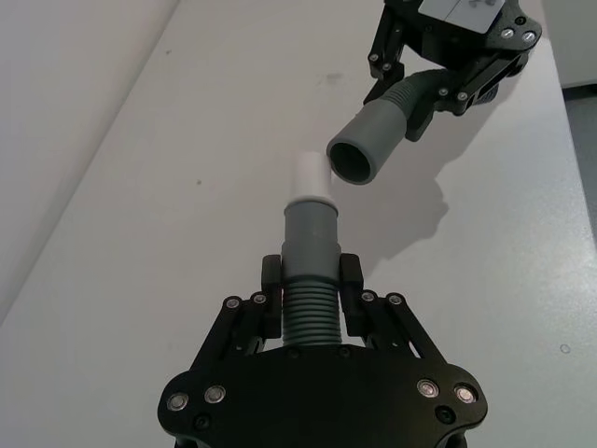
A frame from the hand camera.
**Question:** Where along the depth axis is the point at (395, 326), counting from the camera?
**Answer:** 127 mm

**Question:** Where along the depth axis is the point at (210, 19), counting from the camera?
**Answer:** 486 mm

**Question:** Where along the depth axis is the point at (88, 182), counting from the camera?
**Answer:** 330 mm

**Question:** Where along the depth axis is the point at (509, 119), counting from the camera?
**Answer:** 293 mm

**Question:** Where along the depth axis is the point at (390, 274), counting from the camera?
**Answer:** 229 mm

